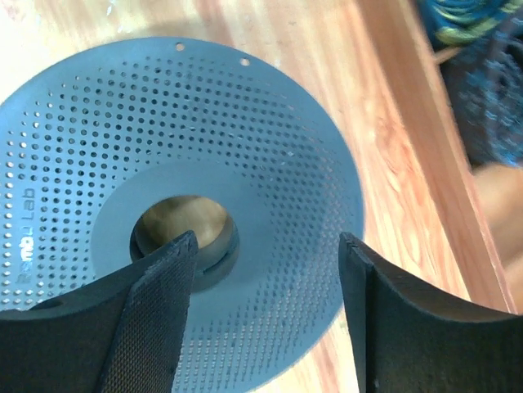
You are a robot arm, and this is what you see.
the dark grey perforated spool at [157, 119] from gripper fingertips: 76 millimeters
